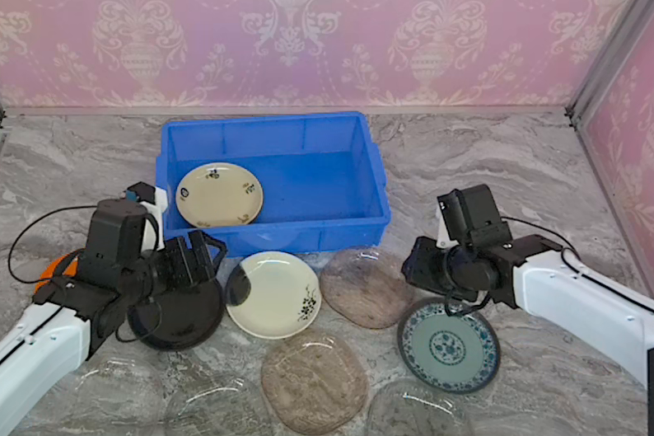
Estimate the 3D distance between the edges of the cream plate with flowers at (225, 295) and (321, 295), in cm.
15.3
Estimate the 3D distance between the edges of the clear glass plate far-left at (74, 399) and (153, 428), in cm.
12.3
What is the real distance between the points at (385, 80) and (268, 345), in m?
0.578
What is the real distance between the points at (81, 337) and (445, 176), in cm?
77.2
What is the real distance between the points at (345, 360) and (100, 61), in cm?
71.3
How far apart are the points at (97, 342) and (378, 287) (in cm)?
51.1
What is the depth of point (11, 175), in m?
1.140
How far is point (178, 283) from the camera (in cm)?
76.6
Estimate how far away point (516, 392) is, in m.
0.878
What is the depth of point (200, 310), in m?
0.946
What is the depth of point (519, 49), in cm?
115.8
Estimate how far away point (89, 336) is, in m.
0.604
